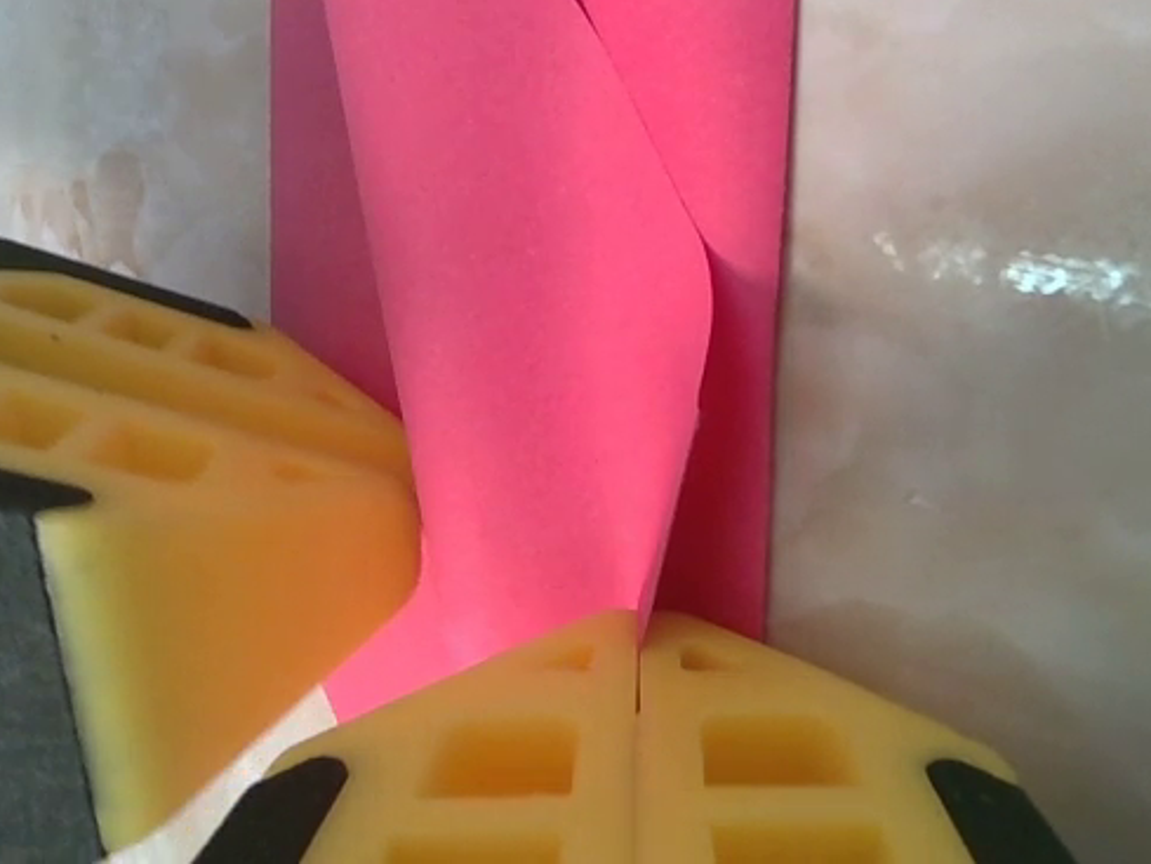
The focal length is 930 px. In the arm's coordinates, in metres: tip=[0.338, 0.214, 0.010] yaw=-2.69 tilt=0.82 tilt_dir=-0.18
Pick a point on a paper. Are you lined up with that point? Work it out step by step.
Paper: pixel (568, 29)
Spot straight below the gripper: (668, 648)
Error right in the image ≈ -0.006 m
Error up in the image ≈ 0.064 m
Image right, in the arm's axes = (cos(yaw), sin(yaw)) = (cos(-2.69), sin(-2.69)) = (-0.900, -0.436)
Image up, in the arm's axes = (-sin(yaw), cos(yaw)) = (0.436, -0.900)
Move = error right * image right + error up * image up = -0.006 * (-0.900, -0.436) + 0.064 * (0.436, -0.900) = (0.033, -0.055) m
New position = tip + move = (0.338, 0.214) + (0.033, -0.055) = (0.371, 0.159) m
Distance to move = sqrt(0.033^2 + (-0.055)^2) = 0.064 m
Lined up (within 0.02 m)? 0.064 >= 0.02, so no
